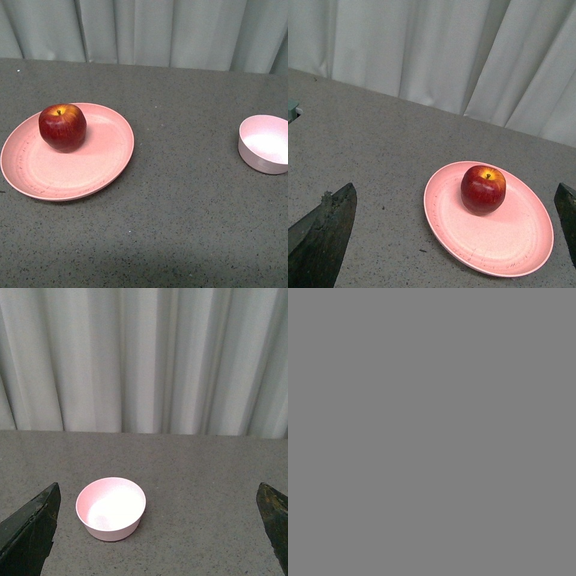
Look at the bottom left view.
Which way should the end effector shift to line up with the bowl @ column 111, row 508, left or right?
Left
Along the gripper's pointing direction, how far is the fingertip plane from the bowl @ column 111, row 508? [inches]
10.0 inches
